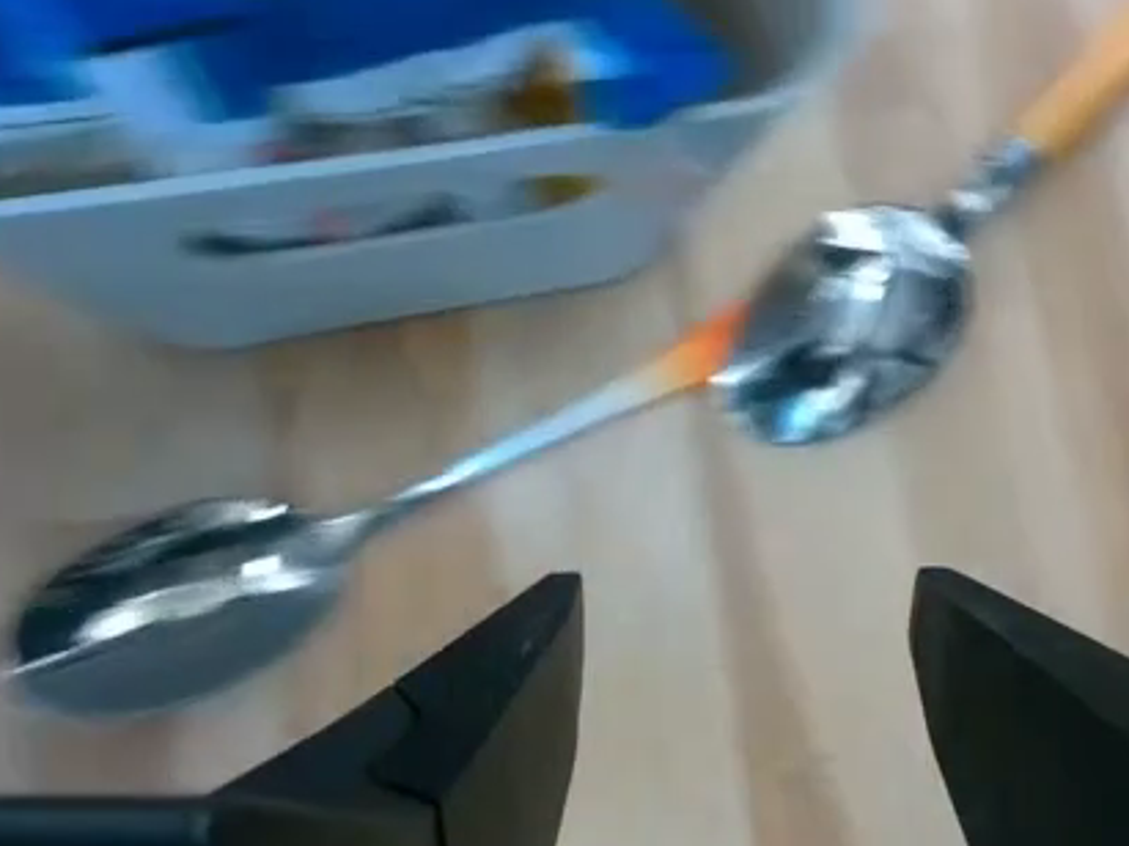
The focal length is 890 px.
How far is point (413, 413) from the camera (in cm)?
18.0
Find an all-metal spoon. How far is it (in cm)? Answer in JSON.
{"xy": [196, 597], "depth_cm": 14.7}
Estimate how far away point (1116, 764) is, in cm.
6.5
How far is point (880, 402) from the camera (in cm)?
20.1
